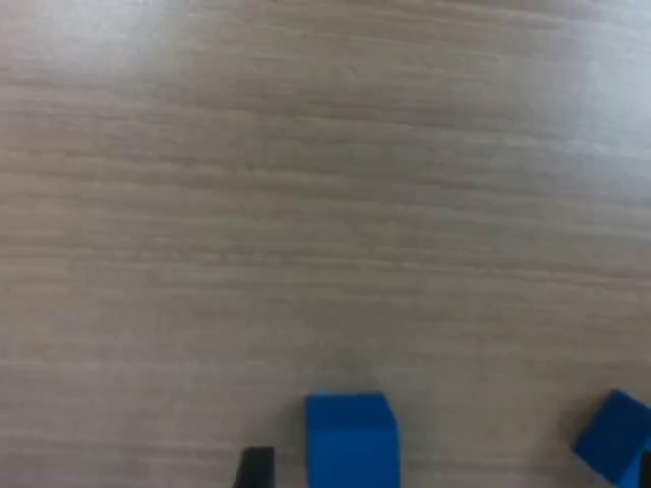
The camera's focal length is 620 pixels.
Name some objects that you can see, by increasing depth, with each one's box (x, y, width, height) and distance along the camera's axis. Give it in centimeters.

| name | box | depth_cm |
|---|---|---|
| blue cube | [305, 393, 95, 95] | 17.1 |
| blue cube | [574, 390, 77, 98] | 19.2 |

